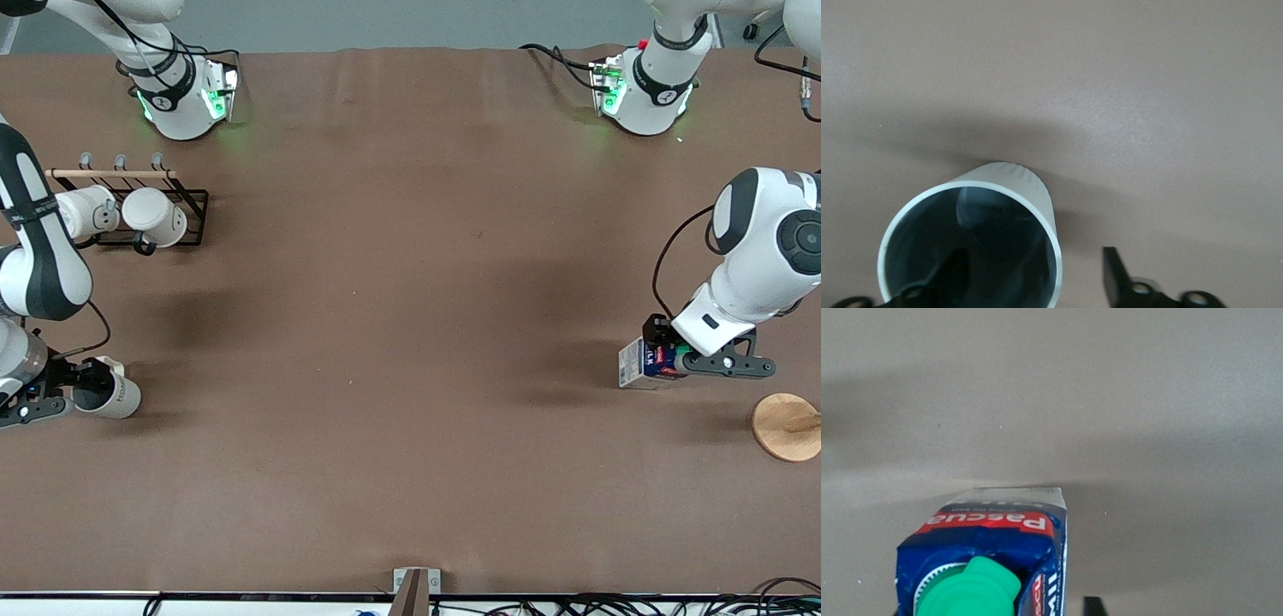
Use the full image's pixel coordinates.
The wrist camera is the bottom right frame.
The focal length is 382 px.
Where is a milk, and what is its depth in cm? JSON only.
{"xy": [990, 539], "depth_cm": 12.7}
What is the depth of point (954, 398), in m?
0.301
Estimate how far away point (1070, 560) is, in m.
0.314
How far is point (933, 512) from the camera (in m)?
0.311
